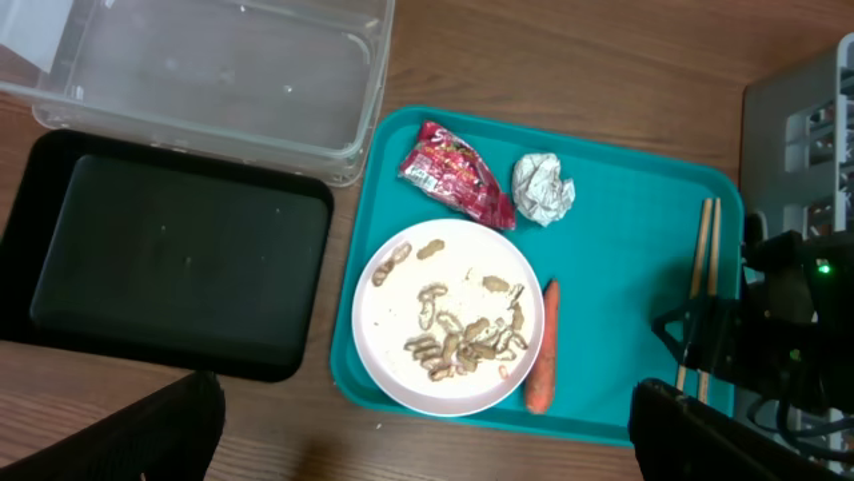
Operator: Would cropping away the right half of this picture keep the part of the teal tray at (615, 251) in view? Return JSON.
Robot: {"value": "no"}
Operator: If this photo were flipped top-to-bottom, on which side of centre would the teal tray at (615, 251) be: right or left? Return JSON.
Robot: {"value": "right"}
